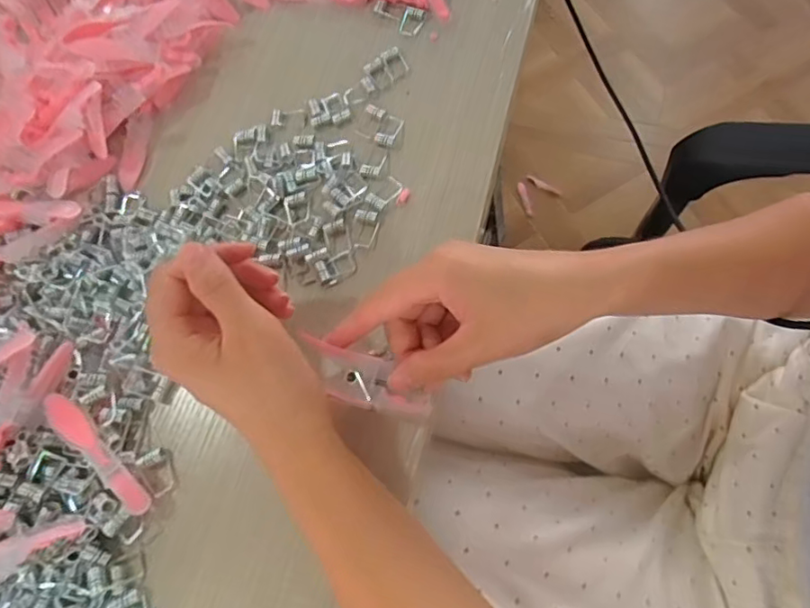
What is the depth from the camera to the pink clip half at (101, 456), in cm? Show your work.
Edge pixels: (46, 397), (149, 508)
True span parallel to the image plane ≈ 7.9 cm
Apparent span = √((149 − 46)² + (508 − 397)²) = 151 px
Focal length ≈ 580 px
Distance from the camera = focal length × true span / apparent span = 580 × 7.9 / 151 = 30.3 cm
